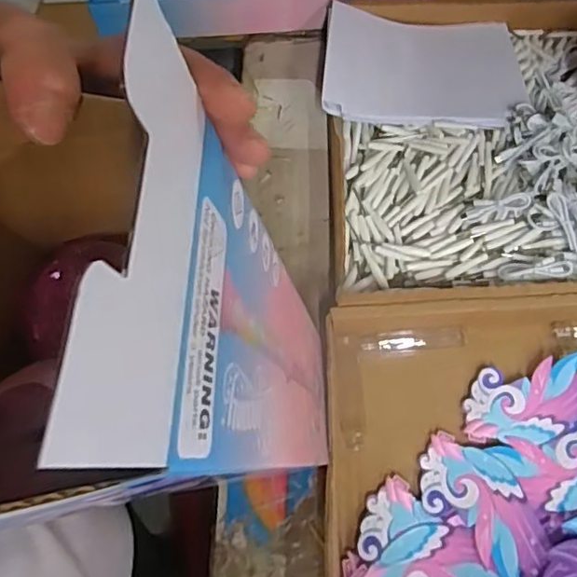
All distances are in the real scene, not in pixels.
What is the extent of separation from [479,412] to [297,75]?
0.45 meters

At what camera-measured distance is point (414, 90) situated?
617 millimetres

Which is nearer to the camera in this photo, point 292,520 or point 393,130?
point 292,520

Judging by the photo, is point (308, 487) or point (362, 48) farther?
point (362, 48)

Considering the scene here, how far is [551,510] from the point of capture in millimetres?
513

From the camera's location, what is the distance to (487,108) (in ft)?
1.97

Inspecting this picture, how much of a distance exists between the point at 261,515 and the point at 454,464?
0.576ft

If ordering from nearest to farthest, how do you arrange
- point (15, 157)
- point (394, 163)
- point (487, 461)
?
point (15, 157) → point (487, 461) → point (394, 163)

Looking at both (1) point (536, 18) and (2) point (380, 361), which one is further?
(1) point (536, 18)

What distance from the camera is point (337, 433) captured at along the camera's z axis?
1.811 feet

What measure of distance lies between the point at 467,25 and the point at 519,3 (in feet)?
0.24

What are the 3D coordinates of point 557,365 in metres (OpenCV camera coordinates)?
(0.264, 0.074, 0.543)

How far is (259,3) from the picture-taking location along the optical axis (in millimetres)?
661

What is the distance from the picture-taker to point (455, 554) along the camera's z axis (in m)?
0.52

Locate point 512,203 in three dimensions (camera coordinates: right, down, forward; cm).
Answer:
(24.3, -9.1, 58.1)

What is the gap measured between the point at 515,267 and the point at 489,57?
0.26 metres

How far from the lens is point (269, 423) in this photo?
0.29m

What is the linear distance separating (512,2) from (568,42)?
100 millimetres

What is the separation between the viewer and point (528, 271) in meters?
0.55

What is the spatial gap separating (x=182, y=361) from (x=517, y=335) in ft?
1.56

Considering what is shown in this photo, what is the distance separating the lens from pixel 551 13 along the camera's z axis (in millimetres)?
636

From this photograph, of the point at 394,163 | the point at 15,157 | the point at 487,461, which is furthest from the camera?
the point at 394,163

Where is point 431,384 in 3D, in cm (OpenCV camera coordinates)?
(14.4, 8.9, 57.1)
